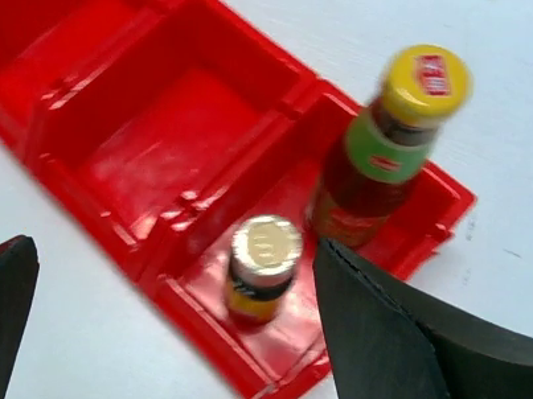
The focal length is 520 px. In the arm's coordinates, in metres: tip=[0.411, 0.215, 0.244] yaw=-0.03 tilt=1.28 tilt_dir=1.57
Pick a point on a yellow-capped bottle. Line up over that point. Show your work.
Yellow-capped bottle: at (373, 164)
Spot straight below the gripper: (212, 335)
Offset right in the picture ≈ 0.083 m
Offset up in the picture ≈ 0.067 m
Picture right, in the arm's axes = (cos(yaw), sin(yaw)) = (cos(-0.03), sin(-0.03)) = (1.000, -0.030)
Picture up, in the arm's axes = (-sin(yaw), cos(yaw)) = (0.030, 1.000)
Move = offset right × picture right + offset up × picture up = 0.083 × (1.000, -0.030) + 0.067 × (0.030, 1.000) = (0.085, 0.065) m
New position = tip + move = (0.411, 0.215) + (0.085, 0.065) = (0.496, 0.280) m
Distance to move = √(0.085² + 0.065²) = 0.107 m
Lined up before moving (within 0.02 m)? 0.107 ≥ 0.02, so no
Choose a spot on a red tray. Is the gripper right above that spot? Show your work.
Red tray: at (167, 124)
Spot straight below the gripper: (212, 335)
Offset right in the picture ≈ -0.038 m
Offset up in the picture ≈ 0.168 m
Picture right, in the arm's axes = (cos(yaw), sin(yaw)) = (cos(-0.03), sin(-0.03)) = (1.000, -0.030)
Picture up, in the arm's axes = (-sin(yaw), cos(yaw)) = (0.030, 1.000)
Move = offset right × picture right + offset up × picture up = -0.038 × (1.000, -0.030) + 0.168 × (0.030, 1.000) = (-0.033, 0.169) m
New position = tip + move = (0.411, 0.215) + (-0.033, 0.169) = (0.378, 0.384) m
Distance to move = √((-0.033)² + 0.169²) = 0.172 m
Lined up (within 0.02 m)? 0.172 ≥ 0.02, so no
